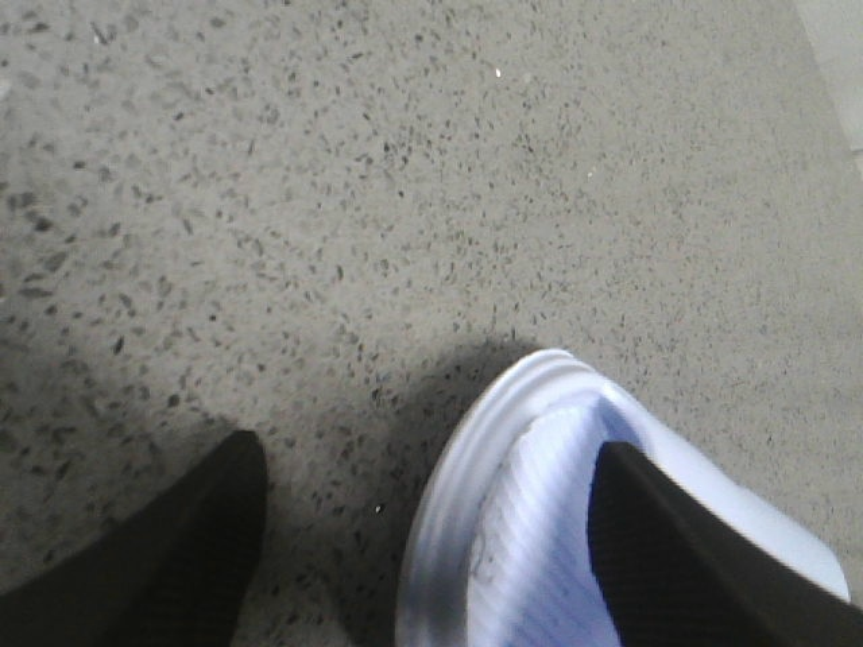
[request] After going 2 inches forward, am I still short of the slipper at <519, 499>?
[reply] no
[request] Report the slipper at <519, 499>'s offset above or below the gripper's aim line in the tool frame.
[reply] down: 0.9 inches
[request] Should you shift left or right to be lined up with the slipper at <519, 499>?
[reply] right
